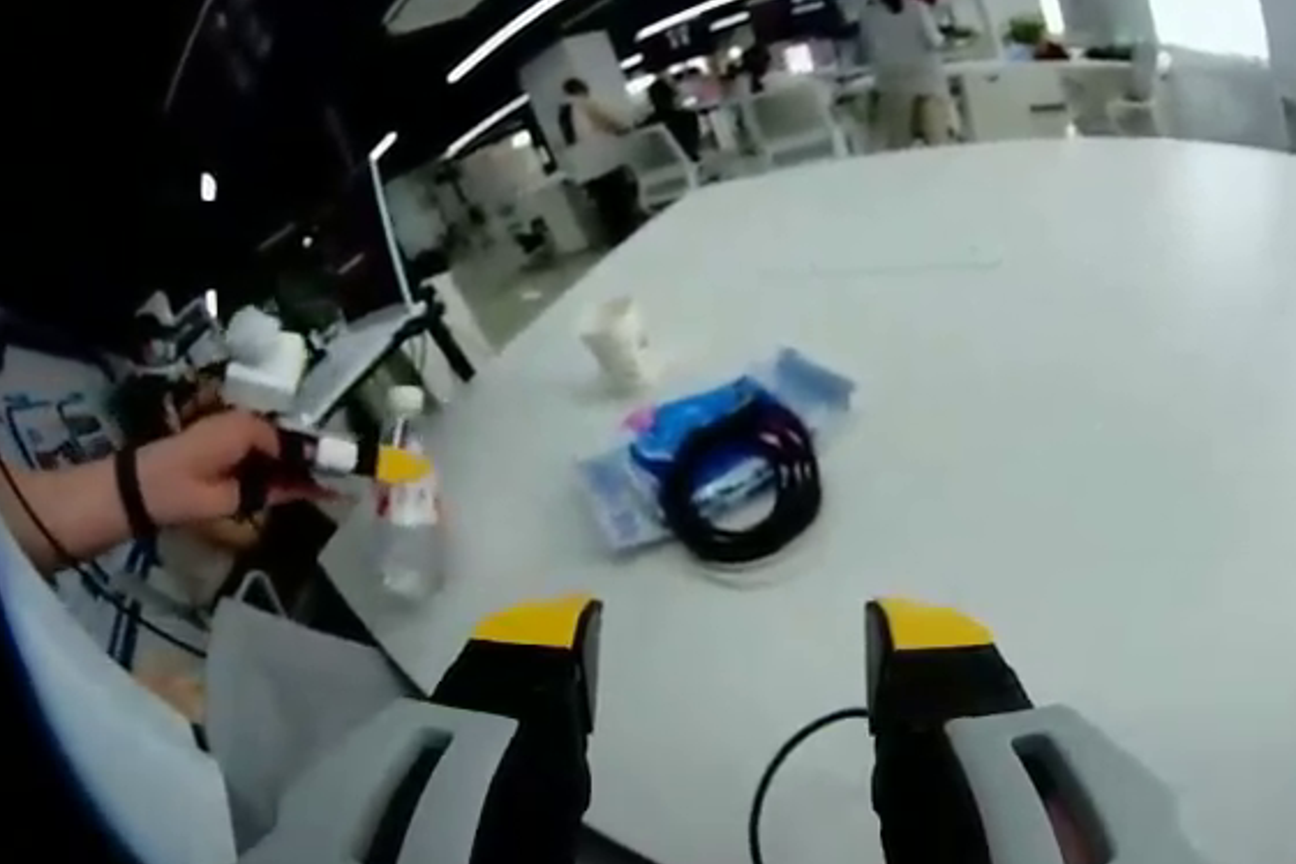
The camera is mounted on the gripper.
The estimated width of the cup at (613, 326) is fifty-five millimetres.
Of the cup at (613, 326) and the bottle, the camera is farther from the cup.
